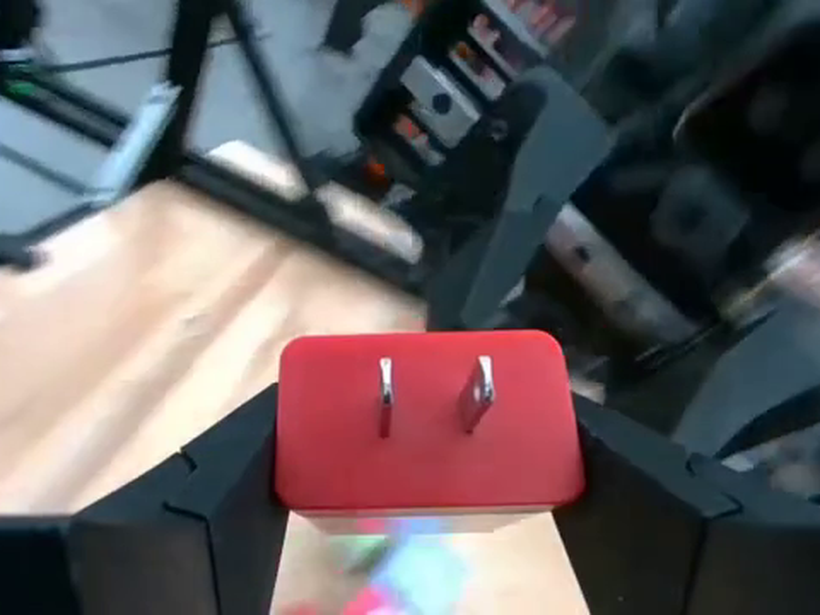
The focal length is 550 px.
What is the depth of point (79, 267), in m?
0.482
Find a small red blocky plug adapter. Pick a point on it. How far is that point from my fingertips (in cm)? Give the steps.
Where the fingertips would meet: at (414, 402), depth ≈ 10.9 cm
Small red blocky plug adapter: at (427, 426), depth ≈ 7.5 cm
Forward = object depth - fingertip depth = 7.5 - 10.9 = -3.4 cm
Right of the fingertips ≈ -0.1 cm
Down from the fingertips ≈ -0.2 cm
Distance = sqrt(forward^2 + right^2 + down^2) = sqrt((-3.4)^2 + (-0.1)^2 + (-0.2)^2) = 3.4 cm
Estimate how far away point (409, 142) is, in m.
0.165
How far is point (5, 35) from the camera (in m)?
0.620
